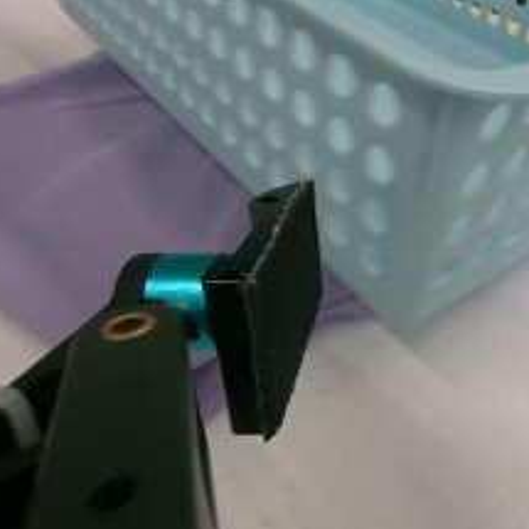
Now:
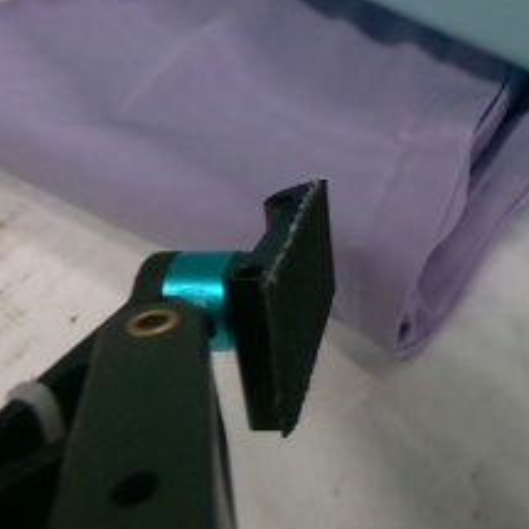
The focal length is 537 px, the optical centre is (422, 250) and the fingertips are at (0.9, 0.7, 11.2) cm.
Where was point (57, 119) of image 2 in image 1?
out of view
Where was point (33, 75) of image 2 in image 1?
out of view
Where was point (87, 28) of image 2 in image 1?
[17, 134]
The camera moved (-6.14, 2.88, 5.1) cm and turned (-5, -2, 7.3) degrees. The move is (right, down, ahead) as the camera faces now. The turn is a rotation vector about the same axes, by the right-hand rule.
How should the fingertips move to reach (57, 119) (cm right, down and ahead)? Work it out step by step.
In image 1: out of view, so can't triangulate
Depth ≈ 15.9 cm
Right of the camera = (x - centre x) × depth / focal length = (57 - 422) × 15.9 / 537 = -10.8 cm
Down from the camera = (y - centre y) × depth / focal length = (119 - 250) × 15.9 / 537 = -3.9 cm
Offset = (right, down, depth) - fingertips = (-10.8, -3.9, 15.9) - (0.9, 0.7, 11.2) = (-11.7, -4.6, 4.7) cm
Between the fingers? no
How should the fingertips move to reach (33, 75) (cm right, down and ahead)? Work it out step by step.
In image 1: out of view, so can't triangulate
Depth ≈ 17.1 cm
Right of the camera = (x - centre x) × depth / focal length = (33 - 422) × 17.1 / 537 = -12.4 cm
Down from the camera = (y - centre y) × depth / focal length = (75 - 250) × 17.1 / 537 = -5.6 cm
Offset = (right, down, depth) - fingertips = (-12.4, -5.6, 17.1) - (0.9, 0.7, 11.2) = (-13.3, -6.3, 5.9) cm
Between the fingers? no
